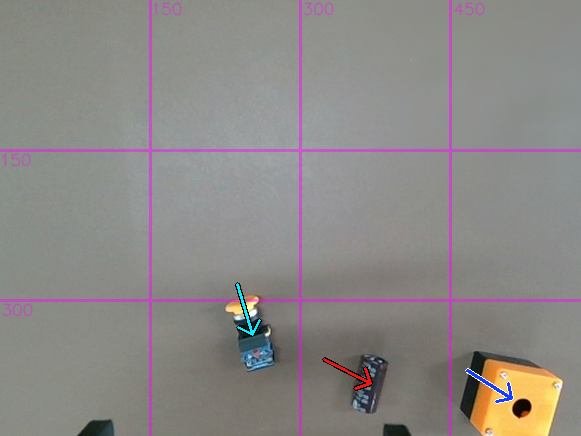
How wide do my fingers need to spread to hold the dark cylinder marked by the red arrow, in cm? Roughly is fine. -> 3
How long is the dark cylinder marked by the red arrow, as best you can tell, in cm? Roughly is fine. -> 7
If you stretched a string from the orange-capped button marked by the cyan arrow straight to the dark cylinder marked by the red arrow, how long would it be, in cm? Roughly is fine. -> 15
